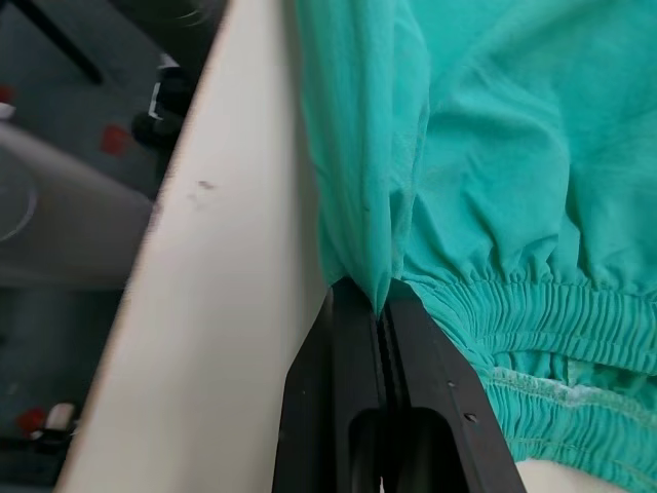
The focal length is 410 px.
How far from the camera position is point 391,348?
0.227ft

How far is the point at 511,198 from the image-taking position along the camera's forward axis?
117 millimetres

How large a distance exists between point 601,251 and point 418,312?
81 millimetres

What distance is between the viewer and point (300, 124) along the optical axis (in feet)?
0.403

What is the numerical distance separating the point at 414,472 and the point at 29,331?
3.145 ft

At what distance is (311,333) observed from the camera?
74 millimetres

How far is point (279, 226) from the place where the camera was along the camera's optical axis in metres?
0.117

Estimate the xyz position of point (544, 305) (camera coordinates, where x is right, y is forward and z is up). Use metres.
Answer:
(0.063, 0.116, -0.017)

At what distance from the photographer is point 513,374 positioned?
11.2 centimetres

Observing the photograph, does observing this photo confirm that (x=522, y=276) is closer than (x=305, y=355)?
No

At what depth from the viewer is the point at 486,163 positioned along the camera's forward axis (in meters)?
0.120

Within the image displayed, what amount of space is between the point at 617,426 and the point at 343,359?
0.099m

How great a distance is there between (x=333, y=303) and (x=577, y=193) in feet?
0.314

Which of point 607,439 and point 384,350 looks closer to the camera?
point 384,350

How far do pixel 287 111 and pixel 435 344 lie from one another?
8.0cm

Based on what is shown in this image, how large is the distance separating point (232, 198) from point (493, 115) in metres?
0.080

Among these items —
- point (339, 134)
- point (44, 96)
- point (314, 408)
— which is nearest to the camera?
point (314, 408)

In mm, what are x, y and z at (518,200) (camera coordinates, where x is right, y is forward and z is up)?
(56, 116, 13)

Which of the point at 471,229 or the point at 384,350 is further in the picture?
the point at 471,229

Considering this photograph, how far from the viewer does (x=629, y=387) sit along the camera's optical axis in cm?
11.7

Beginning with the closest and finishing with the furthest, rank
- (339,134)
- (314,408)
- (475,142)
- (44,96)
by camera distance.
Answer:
(314,408) → (339,134) → (475,142) → (44,96)

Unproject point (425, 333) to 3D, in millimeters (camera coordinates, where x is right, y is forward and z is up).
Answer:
(18, 71, -15)

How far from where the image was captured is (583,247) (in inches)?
4.82
